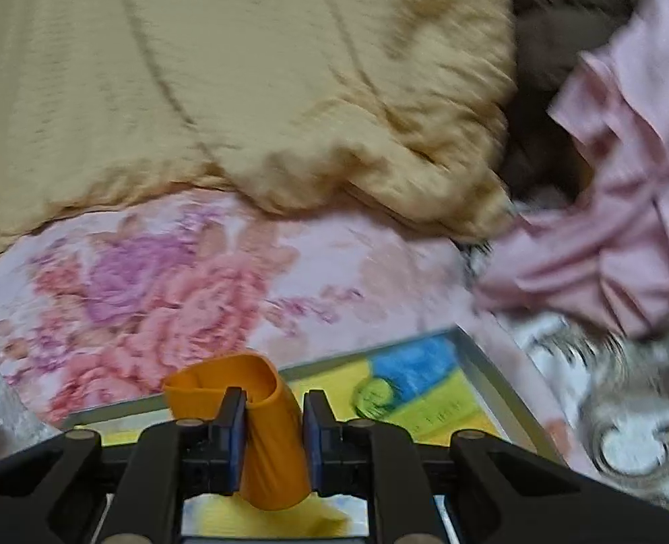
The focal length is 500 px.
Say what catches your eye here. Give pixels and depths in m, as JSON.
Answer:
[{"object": "shallow grey-rimmed tray", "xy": [490, 373], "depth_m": 0.338}, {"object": "orange silicone cup", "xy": [263, 433], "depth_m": 0.129}]

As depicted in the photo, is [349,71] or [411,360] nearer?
[411,360]

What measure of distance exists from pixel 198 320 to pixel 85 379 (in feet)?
0.449

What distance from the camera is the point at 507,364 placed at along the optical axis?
327 mm

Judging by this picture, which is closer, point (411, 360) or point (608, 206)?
point (608, 206)

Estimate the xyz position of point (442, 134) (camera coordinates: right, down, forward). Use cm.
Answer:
(12.2, -15.0, 53.0)

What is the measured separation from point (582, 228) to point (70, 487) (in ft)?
1.242

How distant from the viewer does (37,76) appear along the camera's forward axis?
69.3cm

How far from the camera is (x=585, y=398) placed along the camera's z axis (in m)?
0.294

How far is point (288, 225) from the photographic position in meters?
0.572

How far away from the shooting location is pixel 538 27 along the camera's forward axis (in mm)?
485

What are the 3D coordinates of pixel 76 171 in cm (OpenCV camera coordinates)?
(-35.9, -14.4, 62.8)

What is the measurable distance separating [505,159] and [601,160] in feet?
0.579

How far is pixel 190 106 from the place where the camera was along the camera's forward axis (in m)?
0.665

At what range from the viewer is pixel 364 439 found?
0.319 ft

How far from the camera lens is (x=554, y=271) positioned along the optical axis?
36.6 cm

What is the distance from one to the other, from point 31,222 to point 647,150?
0.729m

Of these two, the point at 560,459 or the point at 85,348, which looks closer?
the point at 560,459
